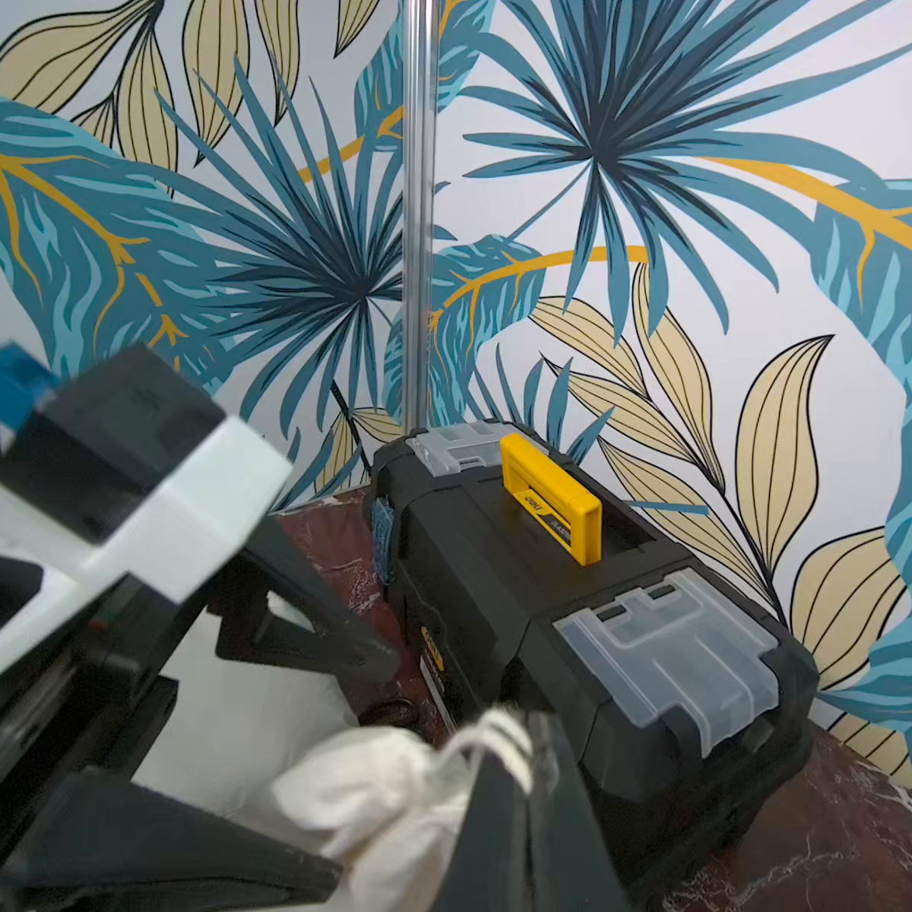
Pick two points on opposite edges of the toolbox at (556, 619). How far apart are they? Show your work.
Physical size ≈ 41.4 cm
Edges: (378, 451), (758, 809)
Size in pixels = √((758 - 378)² + (809 - 451)²) = 522 px
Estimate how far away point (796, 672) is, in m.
0.326
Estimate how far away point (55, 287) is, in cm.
52.4
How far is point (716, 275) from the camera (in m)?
0.506
